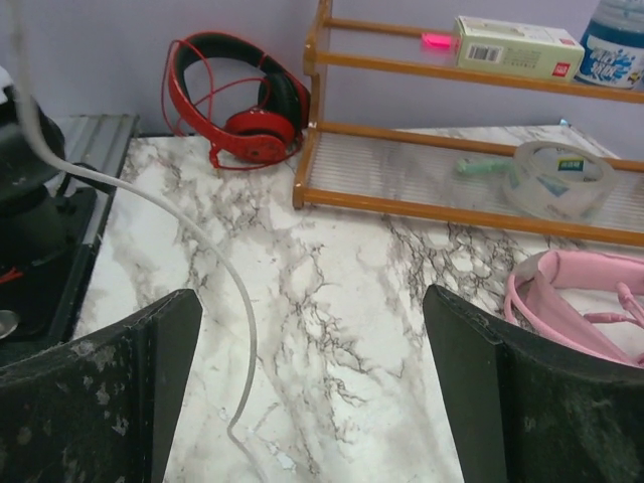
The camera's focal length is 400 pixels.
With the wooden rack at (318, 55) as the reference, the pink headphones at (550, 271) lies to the right in the picture.
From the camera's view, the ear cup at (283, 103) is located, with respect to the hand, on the left.
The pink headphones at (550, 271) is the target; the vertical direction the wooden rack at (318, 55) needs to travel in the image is down.
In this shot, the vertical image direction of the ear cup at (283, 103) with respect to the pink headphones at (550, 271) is up.
